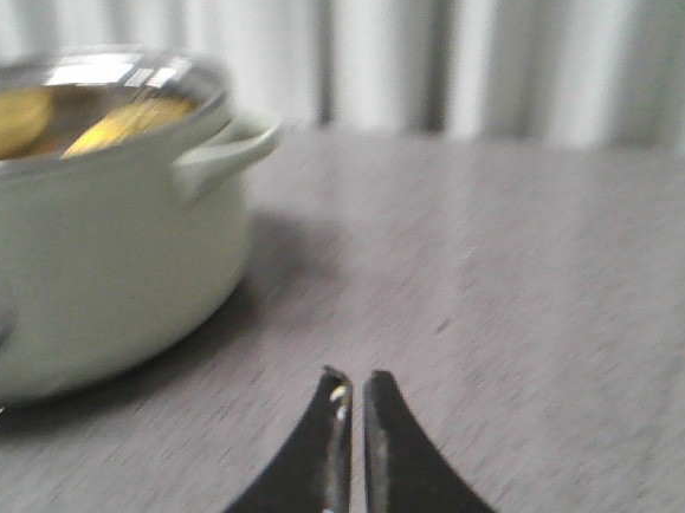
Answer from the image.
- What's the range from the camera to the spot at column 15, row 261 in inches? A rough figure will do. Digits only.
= 10
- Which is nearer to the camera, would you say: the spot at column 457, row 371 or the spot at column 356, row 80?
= spot at column 457, row 371
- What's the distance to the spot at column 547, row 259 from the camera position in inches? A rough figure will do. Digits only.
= 17
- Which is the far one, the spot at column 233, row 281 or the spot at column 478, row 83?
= spot at column 478, row 83
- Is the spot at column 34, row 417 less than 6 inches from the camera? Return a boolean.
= false
